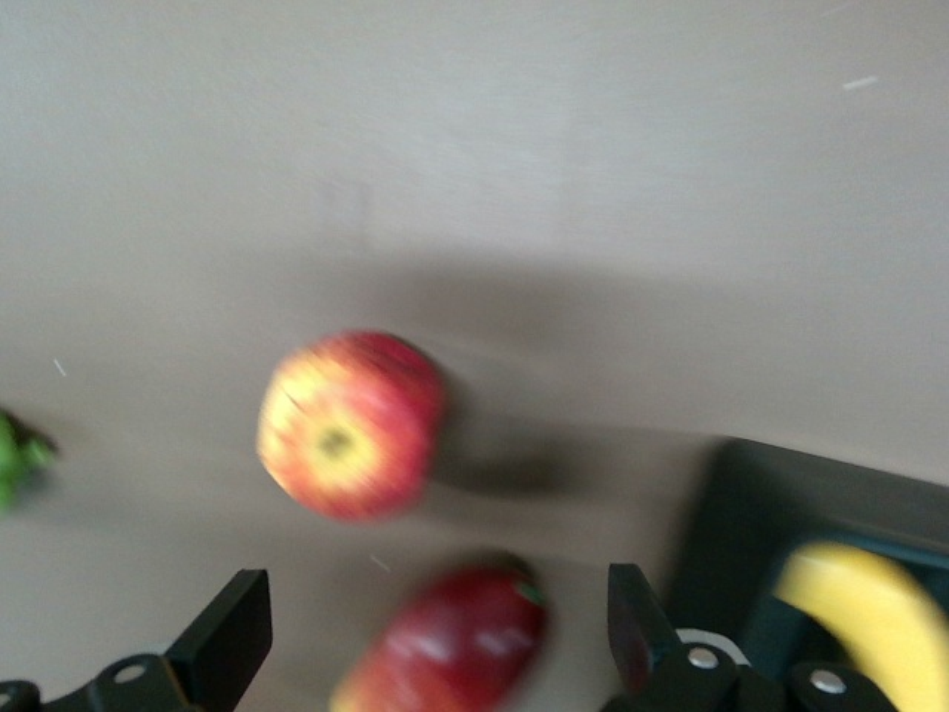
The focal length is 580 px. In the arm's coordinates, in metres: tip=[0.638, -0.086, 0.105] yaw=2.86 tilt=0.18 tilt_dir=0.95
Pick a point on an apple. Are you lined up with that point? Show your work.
Apple: at (353, 401)
Where the gripper would land: (471, 433)
Offset right in the picture ≈ -0.038 m
Offset up in the picture ≈ 0.036 m
Picture right, in the arm's axes = (cos(yaw), sin(yaw)) = (cos(2.86), sin(2.86)) = (-0.961, 0.278)
Picture up, in the arm's axes = (-sin(yaw), cos(yaw)) = (-0.278, -0.961)
Move = offset right × picture right + offset up × picture up = -0.038 × (-0.961, 0.278) + 0.036 × (-0.278, -0.961) = (0.027, -0.045) m
Goal = tip + move = (0.638, -0.086) + (0.027, -0.045) = (0.665, -0.131) m
Distance to move = √(0.027² + (-0.045)²) = 0.052 m
Lined up (within 0.02 m)? 0.052 ≥ 0.02, so no
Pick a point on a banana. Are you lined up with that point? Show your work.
Banana: at (887, 623)
Where the gripper would land: (471, 433)
Offset right in the picture ≈ 0.177 m
Offset up in the picture ≈ -0.068 m
Picture right, in the arm's axes = (cos(yaw), sin(yaw)) = (cos(2.86), sin(2.86)) = (-0.961, 0.278)
Picture up, in the arm's axes = (-sin(yaw), cos(yaw)) = (-0.278, -0.961)
Move = offset right × picture right + offset up × picture up = 0.177 × (-0.961, 0.278) + (-0.068) × (-0.278, -0.961) = (-0.151, 0.115) m
Goal = tip + move = (0.638, -0.086) + (-0.151, 0.115) = (0.487, 0.029) m
Distance to move = √((-0.151)² + 0.115²) = 0.190 m
Lined up (within 0.02 m)? 0.190 ≥ 0.02, so no
